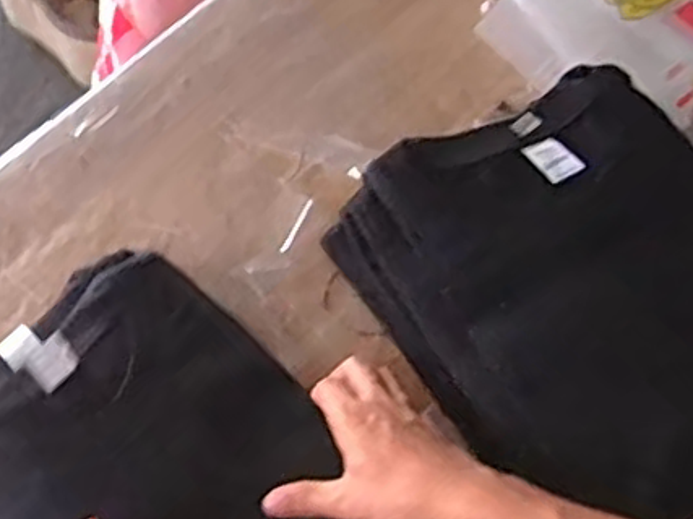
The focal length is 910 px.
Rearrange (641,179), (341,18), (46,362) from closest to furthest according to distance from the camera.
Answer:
1. (46,362)
2. (641,179)
3. (341,18)

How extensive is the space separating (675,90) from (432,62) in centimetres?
19.6

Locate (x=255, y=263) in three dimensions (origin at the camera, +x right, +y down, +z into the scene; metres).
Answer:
(-0.071, 0.003, 0.684)

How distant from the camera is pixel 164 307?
63.0cm

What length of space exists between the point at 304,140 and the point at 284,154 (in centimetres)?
2.4

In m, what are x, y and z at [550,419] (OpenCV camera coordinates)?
(0.122, 0.099, 0.594)

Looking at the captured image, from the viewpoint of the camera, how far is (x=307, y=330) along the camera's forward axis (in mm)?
667

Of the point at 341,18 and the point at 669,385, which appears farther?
the point at 341,18

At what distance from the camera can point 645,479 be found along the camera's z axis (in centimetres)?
58.5

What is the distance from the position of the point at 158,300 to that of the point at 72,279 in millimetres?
78

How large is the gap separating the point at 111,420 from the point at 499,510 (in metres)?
0.26

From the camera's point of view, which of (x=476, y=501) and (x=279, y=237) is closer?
(x=476, y=501)

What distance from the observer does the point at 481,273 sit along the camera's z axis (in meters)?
0.61

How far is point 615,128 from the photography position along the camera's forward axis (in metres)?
0.66

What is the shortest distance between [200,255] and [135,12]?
2.642ft

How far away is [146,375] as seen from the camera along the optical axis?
24.62 inches

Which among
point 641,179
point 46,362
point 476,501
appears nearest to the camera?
point 476,501

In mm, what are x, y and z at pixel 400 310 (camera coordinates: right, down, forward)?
(33, 35, 640)

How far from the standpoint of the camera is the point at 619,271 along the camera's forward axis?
62.0 cm

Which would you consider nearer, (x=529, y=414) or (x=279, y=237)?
(x=529, y=414)

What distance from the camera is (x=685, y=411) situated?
0.59 metres

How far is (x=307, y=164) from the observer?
2.366ft

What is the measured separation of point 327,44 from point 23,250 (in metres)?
0.31
